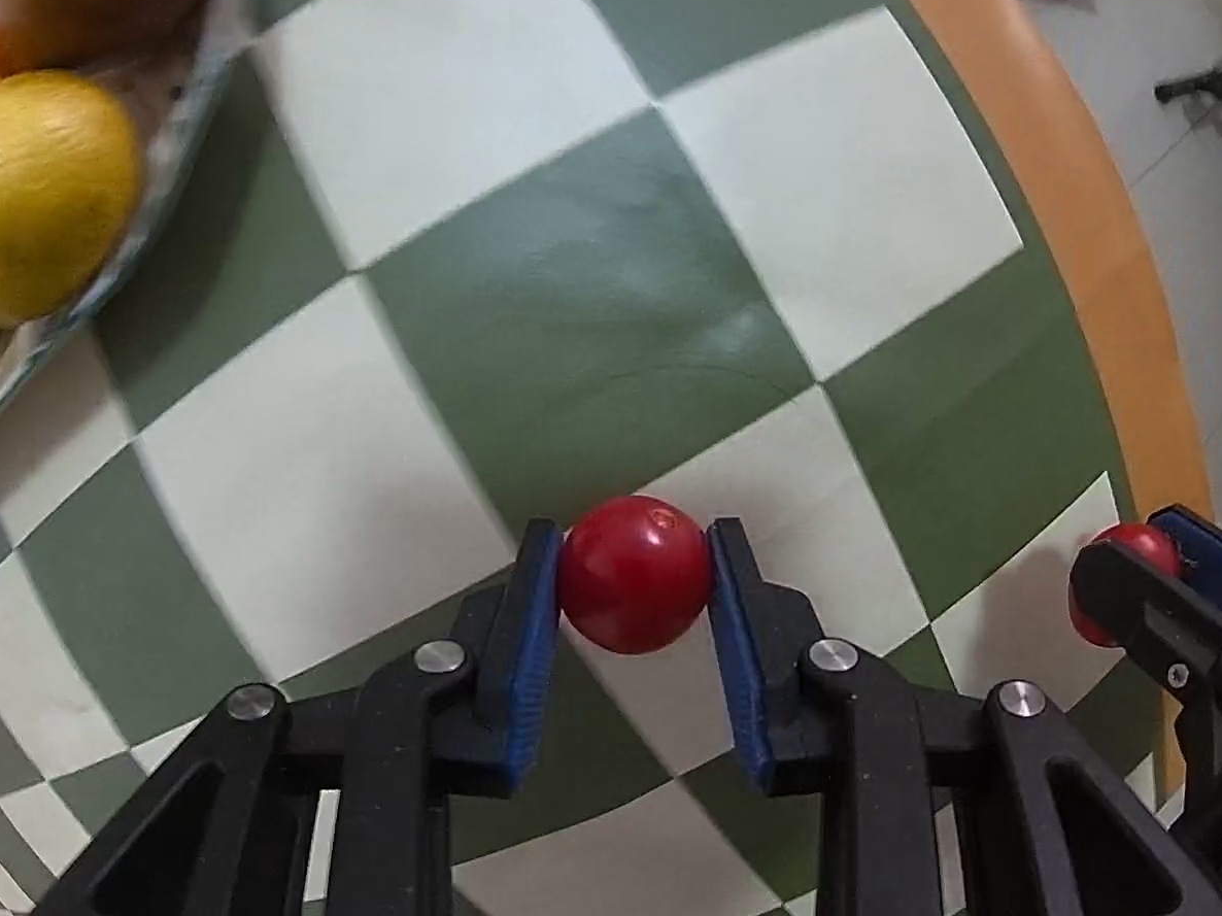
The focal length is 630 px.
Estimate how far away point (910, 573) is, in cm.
16.4
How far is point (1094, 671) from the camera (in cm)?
17.3
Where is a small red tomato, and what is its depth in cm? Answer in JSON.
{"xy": [633, 571], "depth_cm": 10.7}
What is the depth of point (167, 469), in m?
0.141
